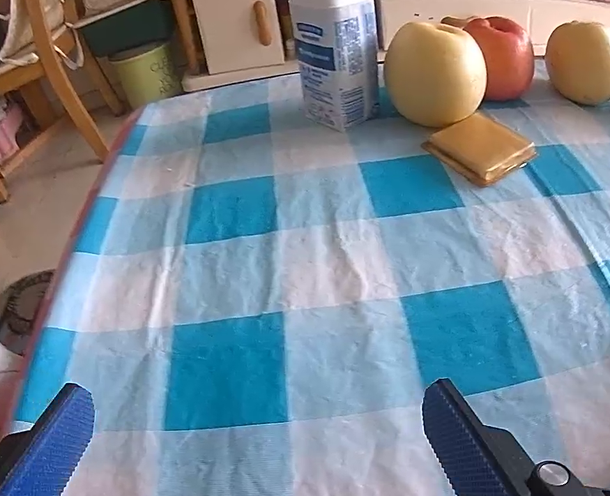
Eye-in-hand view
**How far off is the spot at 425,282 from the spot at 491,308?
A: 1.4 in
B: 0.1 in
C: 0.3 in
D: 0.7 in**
A

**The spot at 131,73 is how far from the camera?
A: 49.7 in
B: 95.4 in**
A

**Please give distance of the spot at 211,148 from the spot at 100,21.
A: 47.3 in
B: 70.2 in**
A

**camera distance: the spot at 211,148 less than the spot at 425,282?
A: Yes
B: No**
B

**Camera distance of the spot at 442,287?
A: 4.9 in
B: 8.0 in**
B

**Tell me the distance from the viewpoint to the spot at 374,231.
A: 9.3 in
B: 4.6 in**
A

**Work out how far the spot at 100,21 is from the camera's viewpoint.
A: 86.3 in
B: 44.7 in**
B

